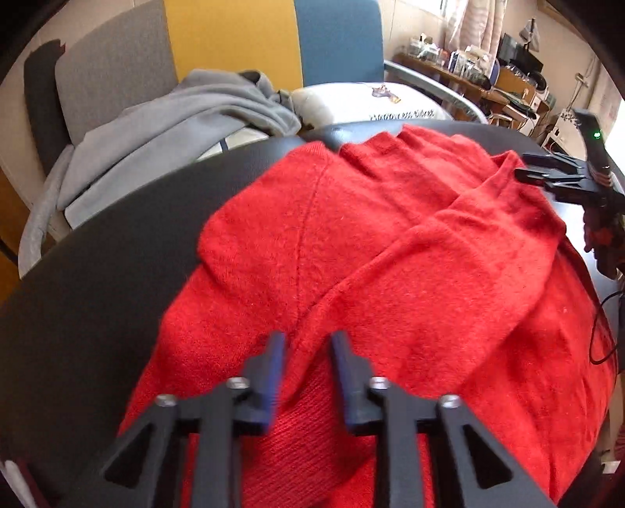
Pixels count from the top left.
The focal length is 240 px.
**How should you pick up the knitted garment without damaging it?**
Pinch a fold gently and lift slowly.

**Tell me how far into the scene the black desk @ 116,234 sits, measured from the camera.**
17.6 cm

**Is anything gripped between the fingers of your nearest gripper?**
Nothing appears gripped; the fingers are open.

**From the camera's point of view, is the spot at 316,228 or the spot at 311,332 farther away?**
The spot at 316,228

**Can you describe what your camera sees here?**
A rumpled red knitted garment is spread over a black surface in front of your gripper, and another dark gripper is visible at the right. Behind it is a seat with grey, yellow and blue back panels, with a grey cloth and a white cushion or fabric item on it. A cluttered wooden desk and curtains are in the background.

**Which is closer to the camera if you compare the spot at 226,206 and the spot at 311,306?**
The spot at 311,306

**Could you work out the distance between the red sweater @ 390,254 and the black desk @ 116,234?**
23.7 cm

